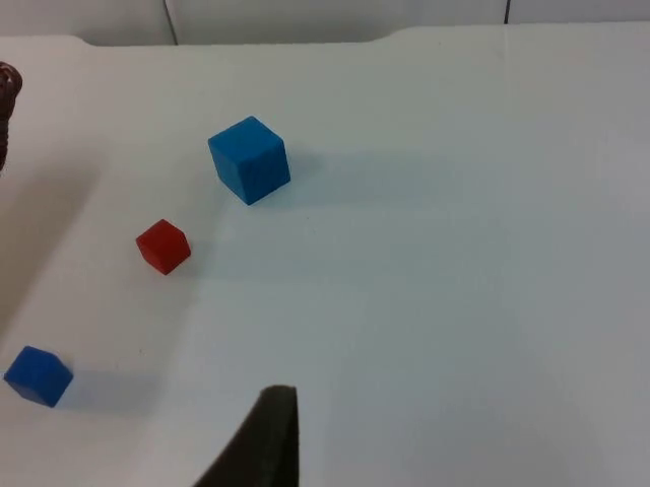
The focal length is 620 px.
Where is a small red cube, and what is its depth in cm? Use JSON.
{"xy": [164, 246], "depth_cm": 50.1}
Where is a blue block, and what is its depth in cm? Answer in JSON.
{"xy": [37, 374], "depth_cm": 43.2}
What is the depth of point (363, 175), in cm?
57.2
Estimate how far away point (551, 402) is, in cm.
41.1
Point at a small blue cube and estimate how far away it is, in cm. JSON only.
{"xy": [249, 154], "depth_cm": 52.8}
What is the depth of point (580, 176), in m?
0.543
